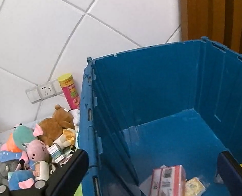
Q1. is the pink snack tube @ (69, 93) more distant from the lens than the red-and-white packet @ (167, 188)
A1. yes

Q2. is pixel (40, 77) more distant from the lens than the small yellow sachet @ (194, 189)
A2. yes

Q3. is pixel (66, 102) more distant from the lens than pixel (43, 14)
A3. yes

